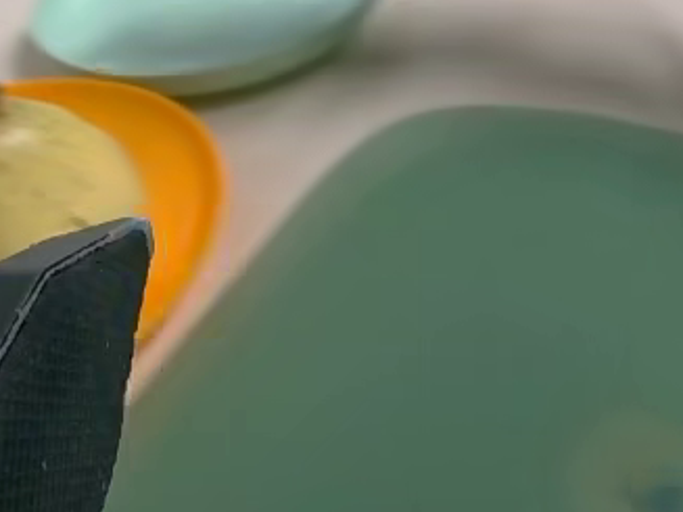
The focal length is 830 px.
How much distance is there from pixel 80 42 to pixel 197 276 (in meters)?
0.20

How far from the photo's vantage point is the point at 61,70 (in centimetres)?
43.1

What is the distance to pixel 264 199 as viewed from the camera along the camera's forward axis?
0.33m

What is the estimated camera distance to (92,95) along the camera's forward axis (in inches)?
14.96

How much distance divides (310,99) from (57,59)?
0.14 m

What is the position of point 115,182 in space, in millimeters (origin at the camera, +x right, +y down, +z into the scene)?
(-78, -26, 285)

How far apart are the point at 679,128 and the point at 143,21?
28.7 centimetres

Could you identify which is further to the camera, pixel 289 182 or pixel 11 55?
pixel 11 55

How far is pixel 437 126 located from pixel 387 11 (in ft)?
0.37

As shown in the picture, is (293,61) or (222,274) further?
(293,61)

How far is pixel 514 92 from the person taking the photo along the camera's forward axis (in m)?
0.36

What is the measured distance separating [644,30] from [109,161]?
0.839ft

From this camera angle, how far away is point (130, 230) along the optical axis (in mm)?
98

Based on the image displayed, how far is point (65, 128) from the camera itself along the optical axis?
277 millimetres

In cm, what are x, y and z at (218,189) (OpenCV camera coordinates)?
(-4.7, -2.6, 31.3)

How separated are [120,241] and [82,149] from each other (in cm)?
19.5

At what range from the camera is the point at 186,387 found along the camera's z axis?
0.27m

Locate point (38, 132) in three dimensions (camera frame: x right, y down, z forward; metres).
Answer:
(-0.098, -0.040, 0.267)

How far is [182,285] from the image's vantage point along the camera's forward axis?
28.6cm

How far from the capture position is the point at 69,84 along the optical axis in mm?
387
